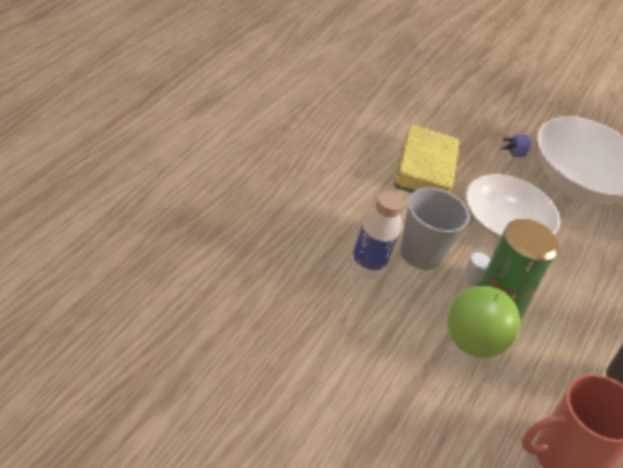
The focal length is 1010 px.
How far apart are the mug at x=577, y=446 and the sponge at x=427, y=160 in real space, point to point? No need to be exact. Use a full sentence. The actual distance between the mug at x=577, y=446 and the sponge at x=427, y=160 is close to 48 cm.
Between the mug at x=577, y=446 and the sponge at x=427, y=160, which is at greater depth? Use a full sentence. Seen from the camera, of the mug at x=577, y=446 and the sponge at x=427, y=160 the further one is the sponge.
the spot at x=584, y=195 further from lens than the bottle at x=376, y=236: yep
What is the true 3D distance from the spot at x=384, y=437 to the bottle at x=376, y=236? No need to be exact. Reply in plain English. Straight-line distance, the spot at x=384, y=437 to the bottle at x=376, y=236: 24 cm.
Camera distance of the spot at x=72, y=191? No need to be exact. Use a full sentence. From the viewpoint of this photo, the spot at x=72, y=191 is 120 cm away.
